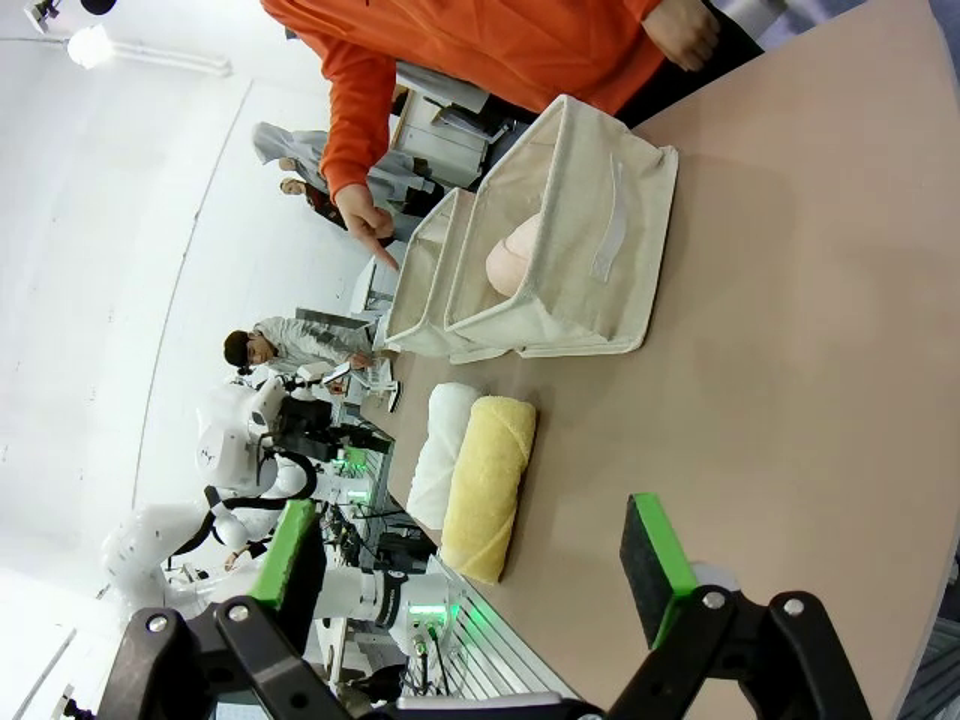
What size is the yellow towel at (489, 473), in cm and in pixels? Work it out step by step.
Real span ≈ 21.1 cm
Opposite edges: (465, 574), (507, 398)
Span in the image = √((507 - 465)² + (574 - 398)²) = 181 px
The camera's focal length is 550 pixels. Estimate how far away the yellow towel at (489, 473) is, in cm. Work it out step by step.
Depth = focal length × real span / span in the image = 550 × 21.1 / 181 = 64.1 cm
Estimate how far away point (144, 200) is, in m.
4.137
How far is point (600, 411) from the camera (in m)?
0.525
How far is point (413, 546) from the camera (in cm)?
254.8
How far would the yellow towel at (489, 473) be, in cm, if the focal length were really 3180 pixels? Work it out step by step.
Depth = focal length × real span / span in the image = 3180 × 21.1 / 181 = 370.7 cm
